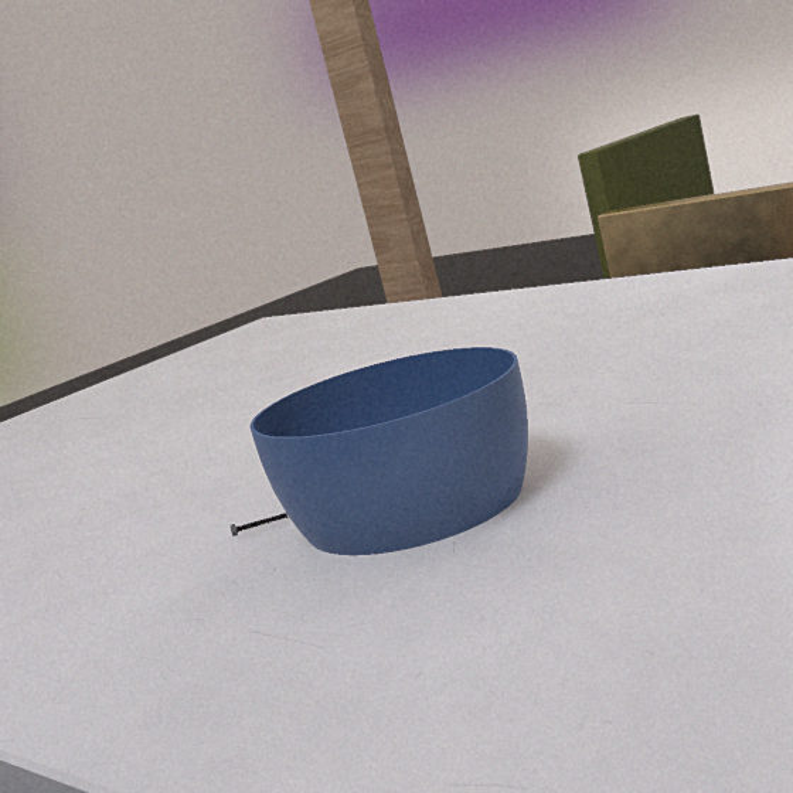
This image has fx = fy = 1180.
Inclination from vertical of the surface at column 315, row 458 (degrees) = 2
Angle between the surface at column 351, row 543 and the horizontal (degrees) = 68
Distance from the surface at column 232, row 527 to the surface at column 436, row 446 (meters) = 0.13
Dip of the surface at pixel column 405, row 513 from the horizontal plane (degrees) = 75
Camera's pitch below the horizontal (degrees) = 13
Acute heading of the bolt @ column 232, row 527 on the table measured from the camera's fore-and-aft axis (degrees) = 86
